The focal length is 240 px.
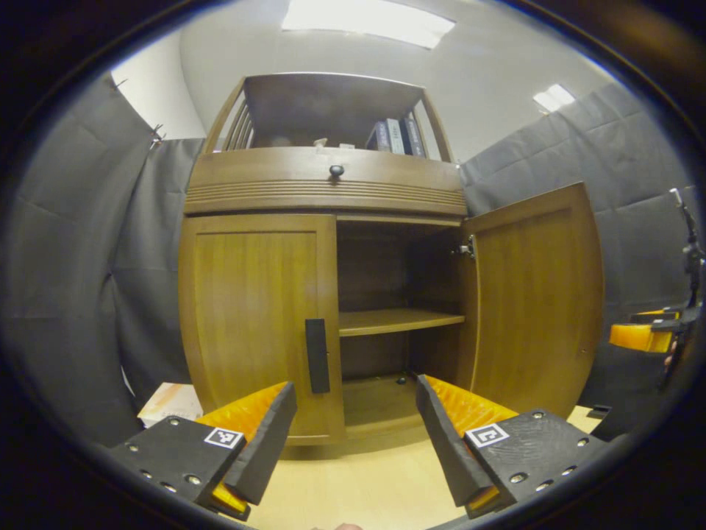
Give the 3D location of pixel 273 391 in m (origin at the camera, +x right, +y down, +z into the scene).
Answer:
(-0.053, 0.096, 0.130)

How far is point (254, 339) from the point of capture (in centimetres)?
30.9

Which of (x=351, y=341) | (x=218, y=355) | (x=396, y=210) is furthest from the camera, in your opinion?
(x=351, y=341)

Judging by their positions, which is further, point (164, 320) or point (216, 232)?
point (164, 320)

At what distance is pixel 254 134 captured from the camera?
74.6 centimetres

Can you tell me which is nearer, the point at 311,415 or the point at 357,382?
the point at 311,415

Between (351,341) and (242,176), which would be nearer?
(242,176)

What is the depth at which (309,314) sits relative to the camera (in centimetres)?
33.0

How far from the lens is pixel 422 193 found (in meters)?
0.393

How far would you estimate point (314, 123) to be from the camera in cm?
77.1

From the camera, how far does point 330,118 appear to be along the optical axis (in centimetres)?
74.6

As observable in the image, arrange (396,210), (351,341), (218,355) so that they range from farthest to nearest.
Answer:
1. (351,341)
2. (396,210)
3. (218,355)

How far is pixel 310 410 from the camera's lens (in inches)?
12.44

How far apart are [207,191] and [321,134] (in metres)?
0.679

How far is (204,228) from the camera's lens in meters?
0.307

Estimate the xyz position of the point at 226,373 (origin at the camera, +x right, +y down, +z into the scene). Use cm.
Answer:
(-19.9, 19.2, 29.3)

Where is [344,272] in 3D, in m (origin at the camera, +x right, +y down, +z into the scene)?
(-0.025, 0.026, 0.698)

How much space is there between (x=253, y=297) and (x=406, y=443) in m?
0.455

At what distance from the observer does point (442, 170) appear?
1.338ft

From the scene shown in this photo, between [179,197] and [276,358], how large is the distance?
1045mm

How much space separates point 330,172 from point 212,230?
213 mm

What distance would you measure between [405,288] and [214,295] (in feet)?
1.878

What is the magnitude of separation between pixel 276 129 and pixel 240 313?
853mm
